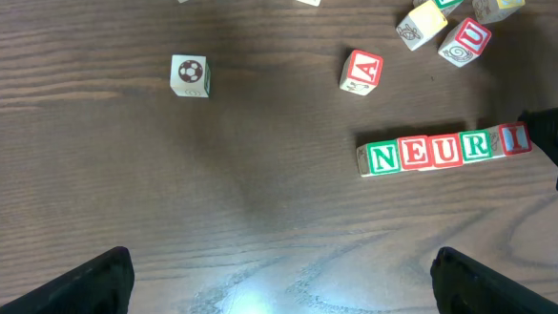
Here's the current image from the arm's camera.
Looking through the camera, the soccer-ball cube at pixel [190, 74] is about 0.28 m away.
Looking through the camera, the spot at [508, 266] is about 0.31 m away.
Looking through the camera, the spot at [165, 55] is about 0.31 m away.
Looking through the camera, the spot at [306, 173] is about 0.31 m away.
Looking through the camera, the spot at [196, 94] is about 0.30 m away.
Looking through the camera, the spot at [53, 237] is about 0.28 m away.
